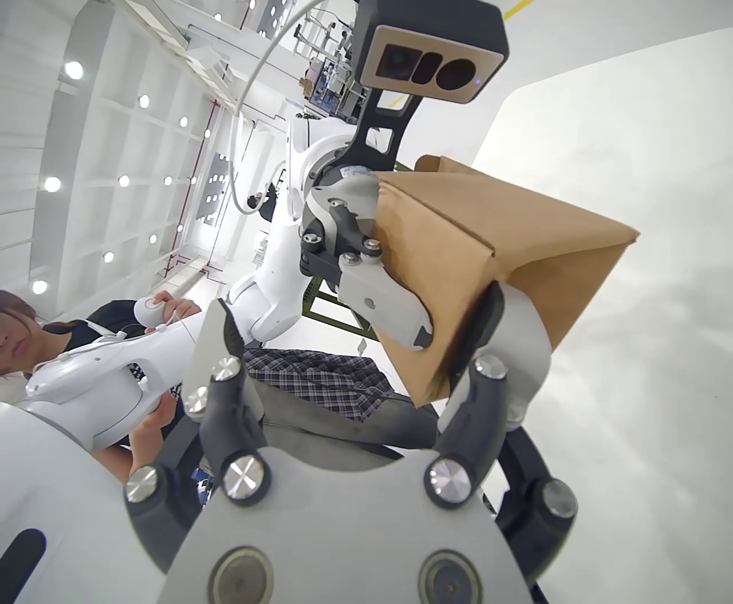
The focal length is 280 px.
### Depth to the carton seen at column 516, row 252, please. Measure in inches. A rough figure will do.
I'd estimate 3 inches.

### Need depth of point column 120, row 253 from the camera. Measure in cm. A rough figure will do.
493 centimetres or so.

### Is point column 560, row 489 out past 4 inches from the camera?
No

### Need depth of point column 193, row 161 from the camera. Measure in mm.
Estimated at 6059 millimetres.

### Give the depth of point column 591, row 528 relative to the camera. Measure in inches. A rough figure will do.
9 inches or so.

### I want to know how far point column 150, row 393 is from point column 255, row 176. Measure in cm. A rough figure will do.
Roughly 624 centimetres in a straight line.

